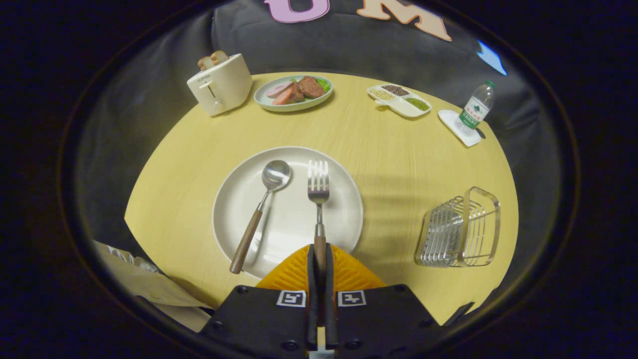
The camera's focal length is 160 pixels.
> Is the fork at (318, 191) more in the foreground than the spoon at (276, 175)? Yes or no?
yes
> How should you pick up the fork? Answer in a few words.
Grip it by the handle
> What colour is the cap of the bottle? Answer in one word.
Green
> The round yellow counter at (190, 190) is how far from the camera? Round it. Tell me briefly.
The distance between the lens and the round yellow counter at (190, 190) is 26 cm.
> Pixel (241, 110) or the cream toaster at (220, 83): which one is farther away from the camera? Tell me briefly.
Of the two, pixel (241, 110) and the cream toaster at (220, 83), the farther is pixel (241, 110).
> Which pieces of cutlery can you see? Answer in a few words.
A spoon and a fork
